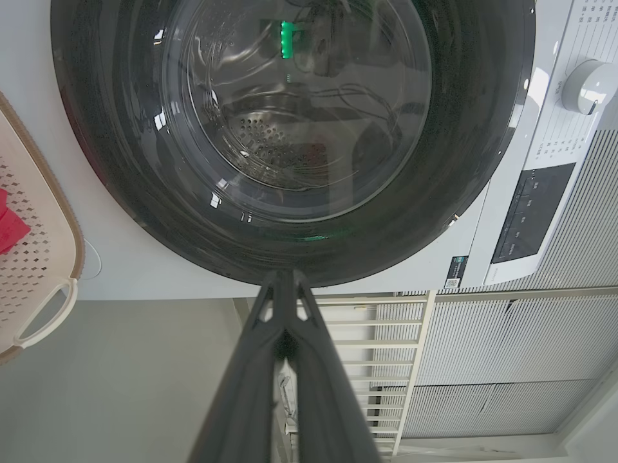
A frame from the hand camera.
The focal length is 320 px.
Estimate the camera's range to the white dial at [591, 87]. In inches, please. 13.1 in
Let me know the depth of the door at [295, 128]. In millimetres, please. 383 mm
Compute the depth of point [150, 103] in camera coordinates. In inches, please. 13.1 in
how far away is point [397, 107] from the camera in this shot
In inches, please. 14.0 in
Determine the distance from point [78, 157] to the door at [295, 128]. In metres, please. 0.277 m
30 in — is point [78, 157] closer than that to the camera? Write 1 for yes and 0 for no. 1
